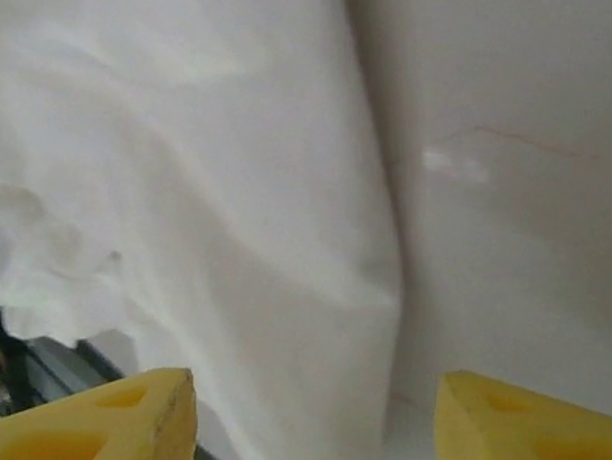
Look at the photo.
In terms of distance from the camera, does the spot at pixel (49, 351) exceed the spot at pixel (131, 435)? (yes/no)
Yes

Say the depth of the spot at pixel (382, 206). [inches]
4.8 inches

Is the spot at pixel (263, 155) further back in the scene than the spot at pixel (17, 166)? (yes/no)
No

